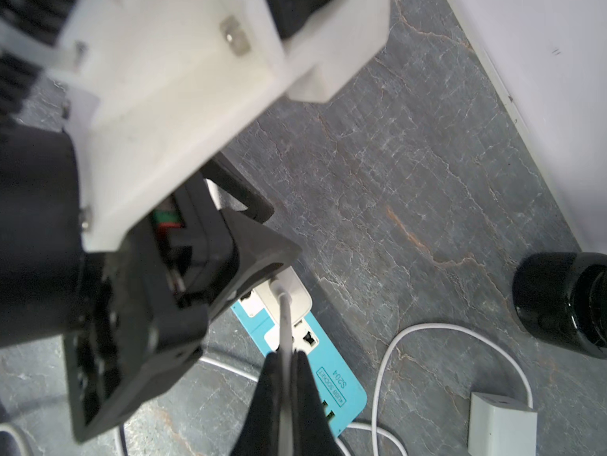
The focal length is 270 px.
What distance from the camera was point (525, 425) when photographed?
10.29 inches

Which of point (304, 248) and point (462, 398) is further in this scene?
point (462, 398)

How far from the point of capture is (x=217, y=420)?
0.218m

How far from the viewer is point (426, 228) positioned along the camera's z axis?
0.920 ft

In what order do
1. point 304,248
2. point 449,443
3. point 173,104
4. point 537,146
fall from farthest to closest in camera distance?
point 537,146 → point 449,443 → point 304,248 → point 173,104

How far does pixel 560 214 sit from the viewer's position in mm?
324

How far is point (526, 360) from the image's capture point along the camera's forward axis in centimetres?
29.8

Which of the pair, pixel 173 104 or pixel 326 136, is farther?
pixel 326 136

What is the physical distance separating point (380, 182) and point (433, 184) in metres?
0.058

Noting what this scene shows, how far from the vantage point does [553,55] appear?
30.9 cm

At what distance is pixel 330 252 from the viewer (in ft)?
0.829

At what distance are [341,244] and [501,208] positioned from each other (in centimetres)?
18.6

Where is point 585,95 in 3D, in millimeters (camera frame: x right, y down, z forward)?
(295, -131, 304)

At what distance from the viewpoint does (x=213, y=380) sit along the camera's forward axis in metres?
0.219

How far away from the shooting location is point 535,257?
11.75 inches

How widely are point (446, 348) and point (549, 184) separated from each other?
0.212 m

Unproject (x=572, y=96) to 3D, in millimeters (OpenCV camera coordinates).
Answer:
(290, -134, 313)

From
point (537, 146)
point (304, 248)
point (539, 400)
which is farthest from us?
point (537, 146)

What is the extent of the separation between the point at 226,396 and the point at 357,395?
10.7cm

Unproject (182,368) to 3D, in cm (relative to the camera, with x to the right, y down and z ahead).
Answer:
(-3.5, 3.7, 7.3)

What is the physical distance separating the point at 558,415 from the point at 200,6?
17.15 inches

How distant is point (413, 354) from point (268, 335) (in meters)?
0.146

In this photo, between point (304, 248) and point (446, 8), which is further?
point (446, 8)
